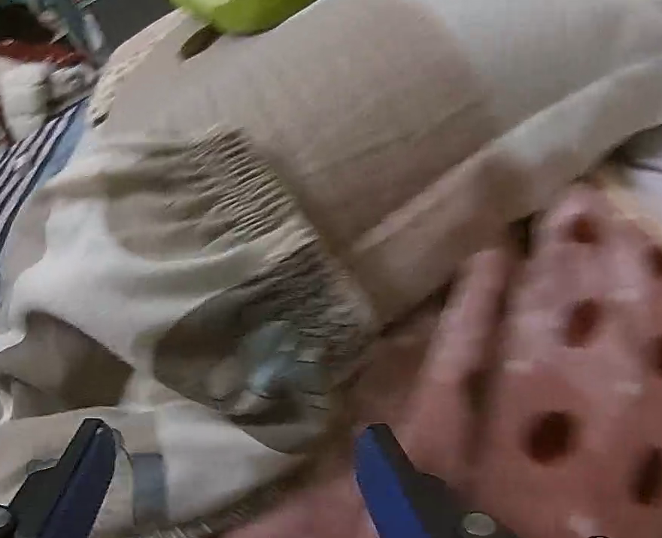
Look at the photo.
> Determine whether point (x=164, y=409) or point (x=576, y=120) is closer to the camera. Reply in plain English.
That would be point (x=164, y=409).
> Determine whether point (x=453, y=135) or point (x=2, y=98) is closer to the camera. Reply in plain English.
That would be point (x=453, y=135).
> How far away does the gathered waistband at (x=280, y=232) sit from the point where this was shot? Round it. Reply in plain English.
Its depth is about 0.17 m.
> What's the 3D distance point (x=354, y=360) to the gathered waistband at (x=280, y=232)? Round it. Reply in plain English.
The distance is about 0.06 m.
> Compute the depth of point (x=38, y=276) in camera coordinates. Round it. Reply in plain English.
It's about 0.17 m away.
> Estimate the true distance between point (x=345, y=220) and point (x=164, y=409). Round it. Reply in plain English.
roughly 0.10 m
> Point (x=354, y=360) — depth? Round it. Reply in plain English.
Approximately 0.18 m.
